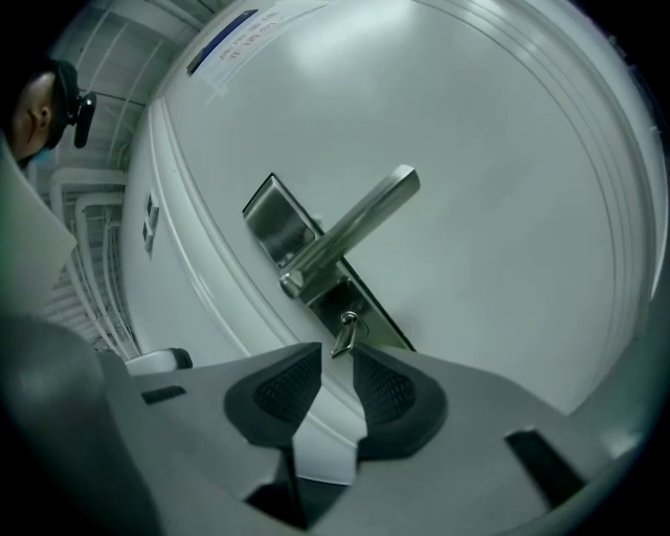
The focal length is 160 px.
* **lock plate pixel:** (276, 222)
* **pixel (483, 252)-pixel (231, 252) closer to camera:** pixel (483, 252)
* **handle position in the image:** (356, 226)
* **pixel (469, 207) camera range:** 5 in
